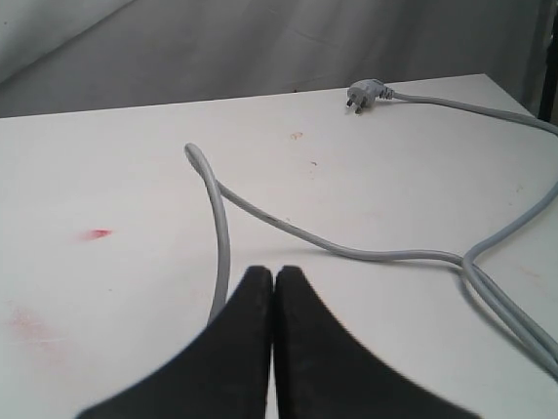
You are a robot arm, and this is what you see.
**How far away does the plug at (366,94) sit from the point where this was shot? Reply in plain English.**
The plug at (366,94) appears at a camera distance of 23.6 inches.

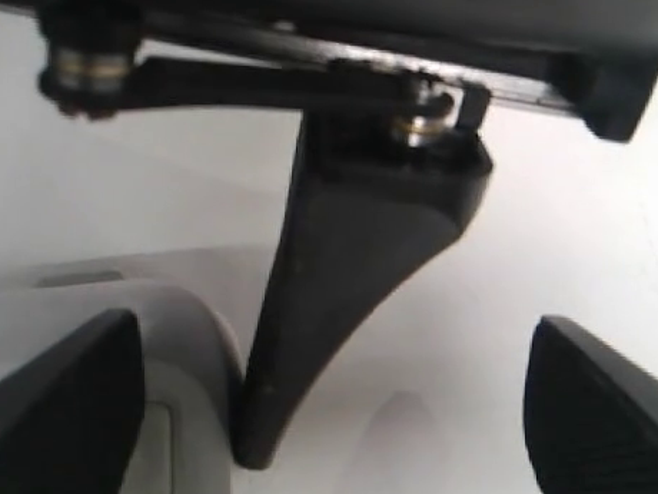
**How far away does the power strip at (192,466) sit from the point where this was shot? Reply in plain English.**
The power strip at (192,466) appears at a camera distance of 4.6 inches.

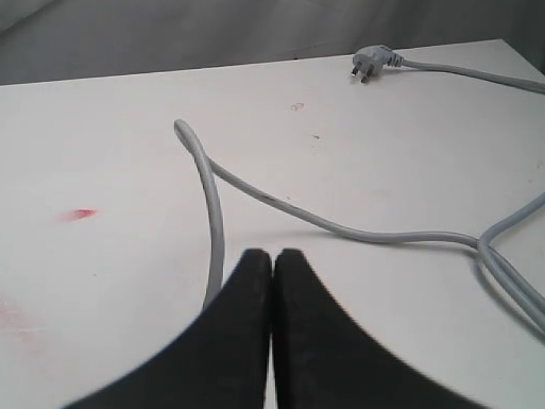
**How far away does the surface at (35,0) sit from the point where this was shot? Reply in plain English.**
The surface at (35,0) appears at a camera distance of 34.0 inches.

